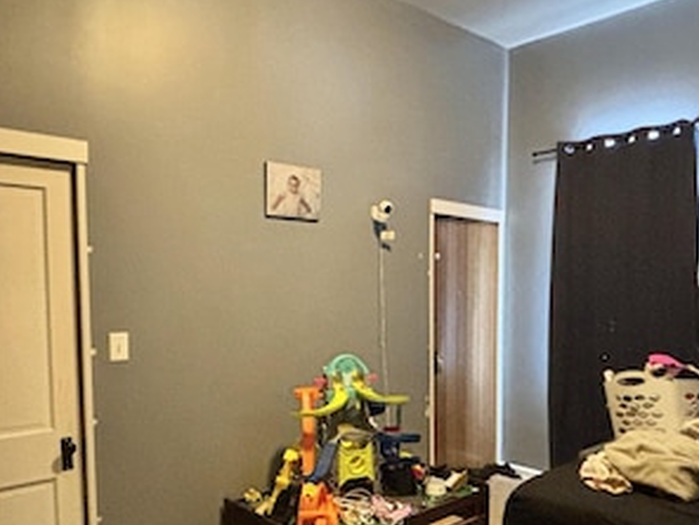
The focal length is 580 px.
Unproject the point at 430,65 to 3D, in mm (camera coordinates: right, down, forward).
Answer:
(540, -1222, 3832)

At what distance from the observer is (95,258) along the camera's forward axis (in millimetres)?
2503

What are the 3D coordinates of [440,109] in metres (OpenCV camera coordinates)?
(0.61, -0.96, 3.87)

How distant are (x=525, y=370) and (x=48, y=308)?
310 centimetres

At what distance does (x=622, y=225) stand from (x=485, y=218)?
0.94 meters

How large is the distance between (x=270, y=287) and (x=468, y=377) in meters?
1.80

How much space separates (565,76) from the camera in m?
4.01

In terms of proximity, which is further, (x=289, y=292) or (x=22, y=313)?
(x=289, y=292)

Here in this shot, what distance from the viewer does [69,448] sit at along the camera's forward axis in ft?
7.83

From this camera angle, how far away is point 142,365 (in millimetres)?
2599

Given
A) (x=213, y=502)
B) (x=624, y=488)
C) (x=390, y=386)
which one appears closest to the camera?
(x=624, y=488)

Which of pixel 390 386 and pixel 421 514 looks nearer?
pixel 421 514

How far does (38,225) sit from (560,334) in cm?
306

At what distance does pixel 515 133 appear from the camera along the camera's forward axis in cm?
428

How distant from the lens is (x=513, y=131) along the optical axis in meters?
4.30

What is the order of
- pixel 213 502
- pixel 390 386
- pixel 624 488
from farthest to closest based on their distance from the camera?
pixel 390 386 > pixel 213 502 > pixel 624 488

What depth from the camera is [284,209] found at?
304cm

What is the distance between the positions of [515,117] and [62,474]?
143 inches

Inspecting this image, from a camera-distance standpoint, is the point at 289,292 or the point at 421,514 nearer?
the point at 421,514

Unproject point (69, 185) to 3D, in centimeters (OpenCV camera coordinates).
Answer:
(-111, -28, 247)

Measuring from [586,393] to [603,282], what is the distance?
73 centimetres

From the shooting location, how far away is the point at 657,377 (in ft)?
8.93

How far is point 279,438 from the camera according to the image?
2.99m
